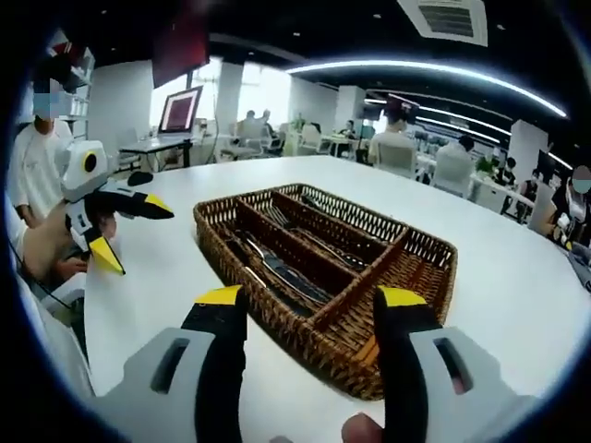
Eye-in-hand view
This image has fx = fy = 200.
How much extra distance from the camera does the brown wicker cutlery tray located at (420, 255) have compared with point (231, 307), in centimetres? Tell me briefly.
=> By about 19.0 cm.
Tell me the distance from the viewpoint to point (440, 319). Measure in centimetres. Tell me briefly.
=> Roughly 12.0 cm from the viewpoint.
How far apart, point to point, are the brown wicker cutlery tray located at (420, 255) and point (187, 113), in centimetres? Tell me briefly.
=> approx 96.1 cm
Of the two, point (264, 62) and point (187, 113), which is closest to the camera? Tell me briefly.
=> Closer: point (187, 113)
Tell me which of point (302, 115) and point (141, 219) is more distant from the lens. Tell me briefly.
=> point (302, 115)
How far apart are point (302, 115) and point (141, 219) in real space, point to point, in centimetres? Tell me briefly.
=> approx 521.4 cm
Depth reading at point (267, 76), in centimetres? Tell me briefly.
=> About 388.9 cm.
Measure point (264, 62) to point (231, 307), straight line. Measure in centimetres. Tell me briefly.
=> Best guess: 513.8 cm.
